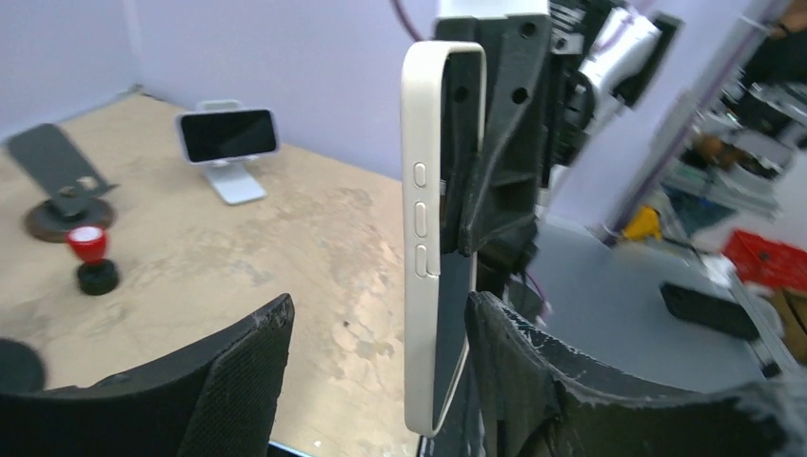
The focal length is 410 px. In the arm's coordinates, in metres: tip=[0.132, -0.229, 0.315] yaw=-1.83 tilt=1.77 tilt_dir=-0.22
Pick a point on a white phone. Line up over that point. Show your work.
White phone: pixel (435, 340)
Spot straight below the gripper: (388, 301)
Error right in the picture ≈ 0.018 m
Error up in the picture ≈ -0.010 m
Picture right, in the arm's axes = (cos(yaw), sin(yaw)) = (cos(-1.83), sin(-1.83)) = (-0.256, -0.967)
Picture up, in the arm's axes = (-sin(yaw), cos(yaw)) = (0.967, -0.256)
Move = error right × picture right + error up × picture up = 0.018 × (-0.256, -0.967) + (-0.010) × (0.967, -0.256) = (-0.014, -0.015) m
Goal = tip + move = (0.132, -0.229) + (-0.014, -0.015) = (0.118, -0.244) m
Length of the move = √((-0.014)² + (-0.015)²) = 0.021 m
Lined up before moving (within 0.02 m)? 0.021 ≥ 0.02, so no
